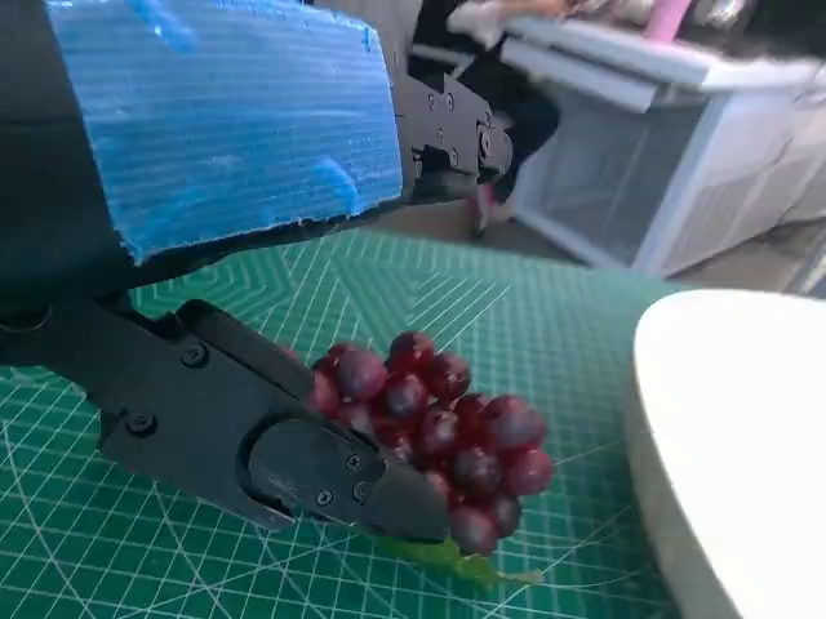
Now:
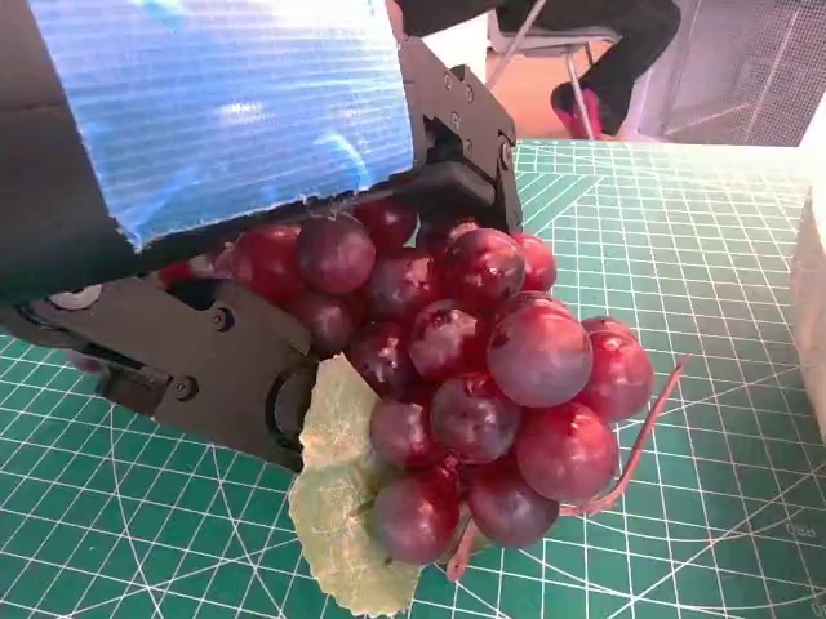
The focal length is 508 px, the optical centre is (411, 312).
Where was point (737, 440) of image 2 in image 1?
[590, 485]
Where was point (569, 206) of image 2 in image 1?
[485, 307]
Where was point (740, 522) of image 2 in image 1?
[589, 536]
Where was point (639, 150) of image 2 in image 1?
[533, 263]
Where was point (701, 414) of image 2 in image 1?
[569, 468]
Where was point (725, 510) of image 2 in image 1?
[581, 528]
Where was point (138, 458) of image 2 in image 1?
[181, 497]
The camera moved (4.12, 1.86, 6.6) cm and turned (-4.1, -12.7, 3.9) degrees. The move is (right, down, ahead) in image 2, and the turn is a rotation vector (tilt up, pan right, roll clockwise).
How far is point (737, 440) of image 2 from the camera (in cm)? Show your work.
Same point in image 1: (590, 485)
Lens distortion: small
With the camera's turn undone = (590, 485) rotated by (4.1, 12.7, -3.9) degrees = (736, 445)
Parallax in y = 445 - 440 = 5 px, too small to triangulate
Depth ≈ 14.1 cm
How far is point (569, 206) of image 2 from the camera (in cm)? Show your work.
Same point in image 1: (485, 307)
Lens distortion: small
With the camera's turn undone = (485, 307) rotated by (4.1, 12.7, -3.9) degrees = (605, 260)
Parallax in y = 260 - 206 = 54 px
Pixels from centre = 260 - 312 = -52 px
Depth = (focal length * move down - pixels from centre * move ahead) / parallax = (508 * 1.86 - (-52) * 6.6) / 54 = (944.88 - (-343.2)) / 54 = 1288.08 / 54 = 23.9 cm
